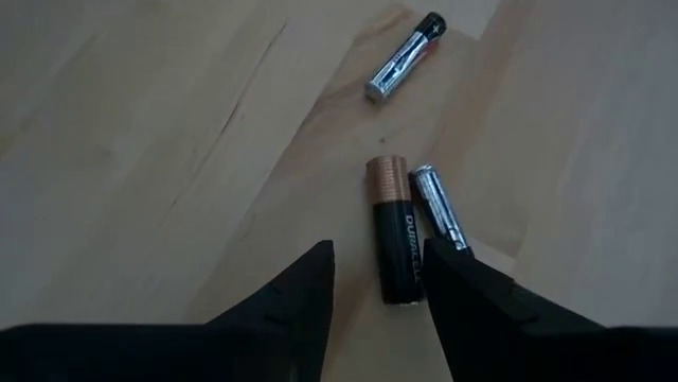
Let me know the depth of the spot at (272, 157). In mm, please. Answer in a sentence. The z-distance from the camera to the spot at (272, 157) is 127 millimeters.
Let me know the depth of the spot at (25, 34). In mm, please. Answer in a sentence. The z-distance from the camera to the spot at (25, 34) is 140 millimeters.
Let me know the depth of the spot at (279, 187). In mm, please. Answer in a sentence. The z-distance from the camera to the spot at (279, 187) is 124 millimeters.
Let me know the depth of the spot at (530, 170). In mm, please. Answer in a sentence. The z-distance from the camera to the spot at (530, 170) is 128 millimeters.
